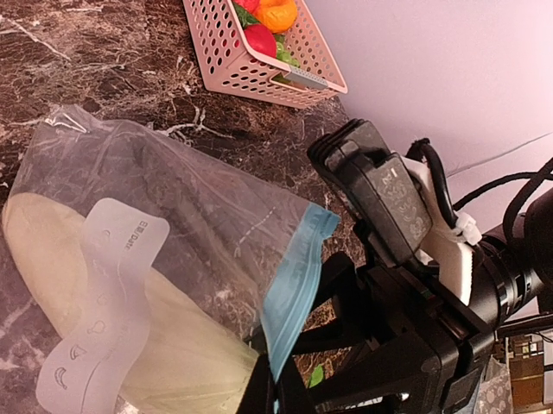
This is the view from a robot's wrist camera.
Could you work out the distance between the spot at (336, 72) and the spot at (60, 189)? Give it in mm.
about 391 millimetres

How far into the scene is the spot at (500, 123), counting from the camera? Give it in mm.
about 458 millimetres

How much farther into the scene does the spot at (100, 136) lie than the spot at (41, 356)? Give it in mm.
about 79 millimetres

